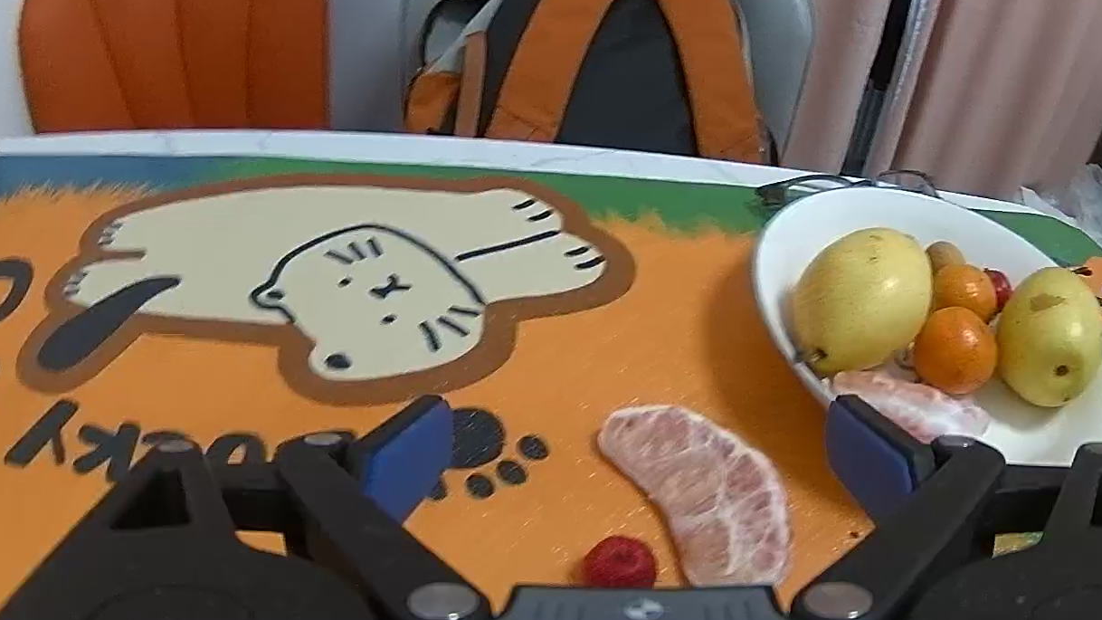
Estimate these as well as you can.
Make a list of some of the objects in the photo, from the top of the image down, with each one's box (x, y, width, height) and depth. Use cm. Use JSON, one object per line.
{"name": "yellow pear", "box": [789, 228, 144, 148], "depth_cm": 27.7}
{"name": "orange tangerine", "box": [933, 264, 65, 58], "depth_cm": 32.0}
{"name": "orange tangerine", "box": [913, 306, 85, 89], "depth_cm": 28.1}
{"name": "peeled pomelo segment", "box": [830, 369, 162, 75], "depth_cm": 25.1}
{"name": "peeled pomelo segment", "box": [599, 405, 193, 182], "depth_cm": 23.4}

